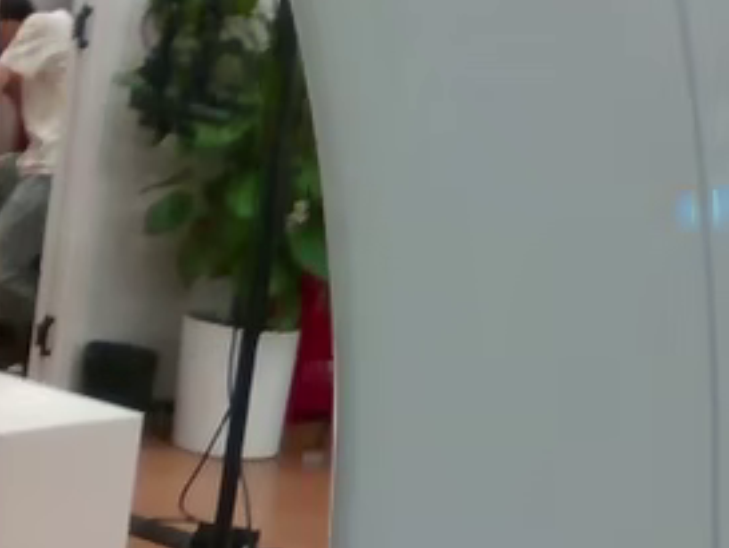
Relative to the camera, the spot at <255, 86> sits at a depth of 4.14 meters.
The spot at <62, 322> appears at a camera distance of 4.25 meters.
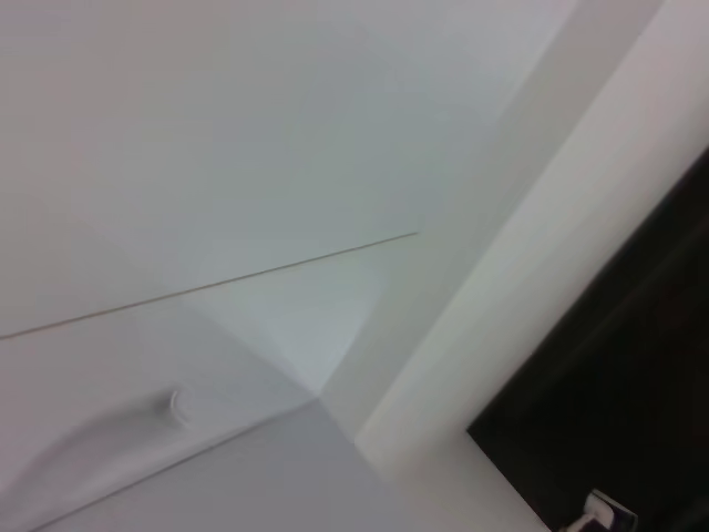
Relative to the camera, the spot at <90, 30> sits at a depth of 0.38 meters.
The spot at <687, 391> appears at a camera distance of 1.66 meters.
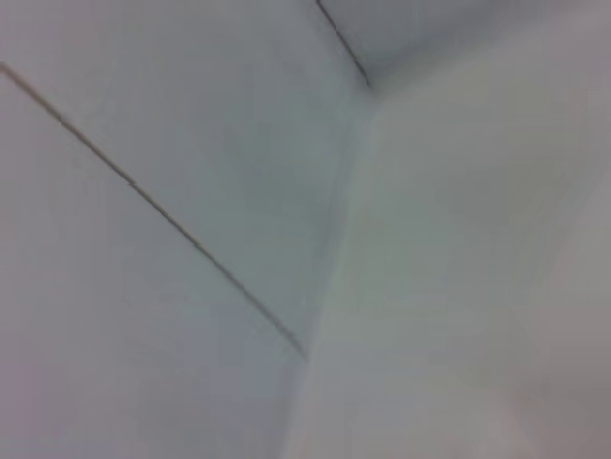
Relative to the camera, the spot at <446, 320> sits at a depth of 0.46 meters.
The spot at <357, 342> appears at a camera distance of 0.50 meters.
